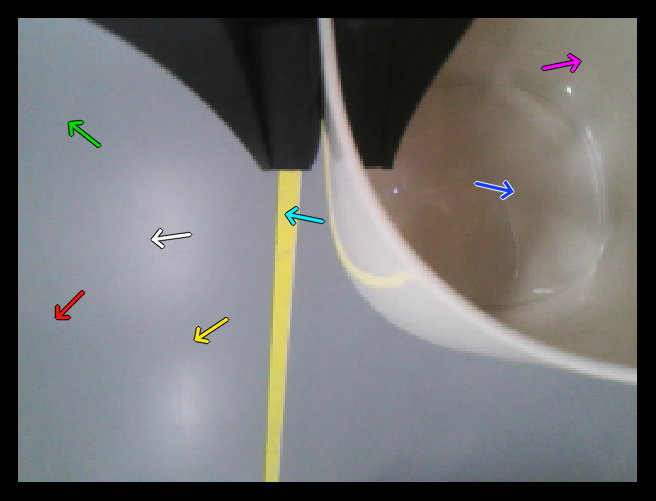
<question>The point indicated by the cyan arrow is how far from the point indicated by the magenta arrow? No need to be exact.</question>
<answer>1.1 m.</answer>
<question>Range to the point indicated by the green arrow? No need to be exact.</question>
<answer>1.4 m.</answer>
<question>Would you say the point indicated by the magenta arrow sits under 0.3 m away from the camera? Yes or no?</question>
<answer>Yes.</answer>
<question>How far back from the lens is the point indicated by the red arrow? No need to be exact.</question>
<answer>1.3 m.</answer>
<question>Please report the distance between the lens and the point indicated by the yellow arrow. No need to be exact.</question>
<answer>1.3 m.</answer>
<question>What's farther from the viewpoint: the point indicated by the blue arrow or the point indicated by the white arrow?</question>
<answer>The point indicated by the white arrow.</answer>
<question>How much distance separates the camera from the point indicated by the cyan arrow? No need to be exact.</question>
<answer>1.3 m.</answer>
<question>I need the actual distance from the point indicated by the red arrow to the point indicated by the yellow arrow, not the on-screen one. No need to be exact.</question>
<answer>0.4 m.</answer>
